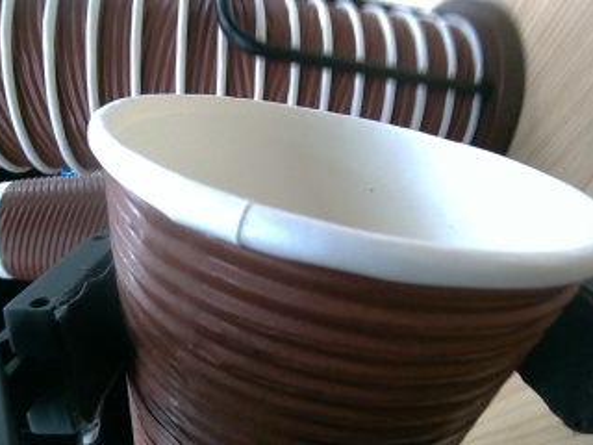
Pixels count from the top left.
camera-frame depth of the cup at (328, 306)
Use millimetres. 44 millimeters
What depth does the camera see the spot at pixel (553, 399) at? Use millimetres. 77 millimeters
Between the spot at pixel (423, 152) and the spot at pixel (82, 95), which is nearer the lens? The spot at pixel (423, 152)
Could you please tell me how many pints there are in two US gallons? There are 16 US pints in two US gallons.
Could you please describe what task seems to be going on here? The gripper seems to be holding a paper cup near a stack of similar cups.
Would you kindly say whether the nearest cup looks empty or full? It looks empty
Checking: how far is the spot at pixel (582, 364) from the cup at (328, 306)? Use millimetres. 53 millimeters
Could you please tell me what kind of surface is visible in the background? A light wood-look surface
